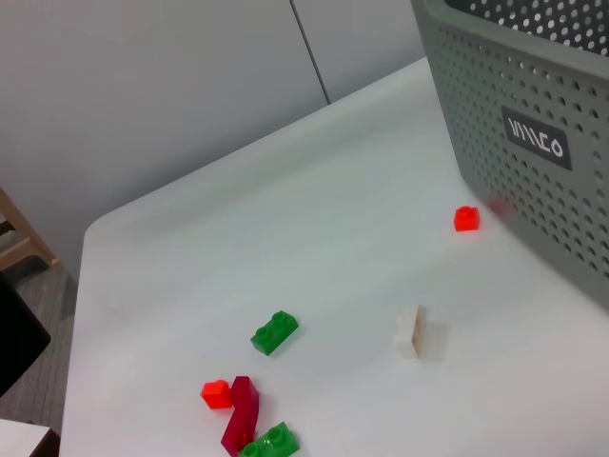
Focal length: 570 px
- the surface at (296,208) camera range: 53.0 cm
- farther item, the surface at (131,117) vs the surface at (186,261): the surface at (131,117)
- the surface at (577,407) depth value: 28.3 cm
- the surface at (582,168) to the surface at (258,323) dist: 24.6 cm
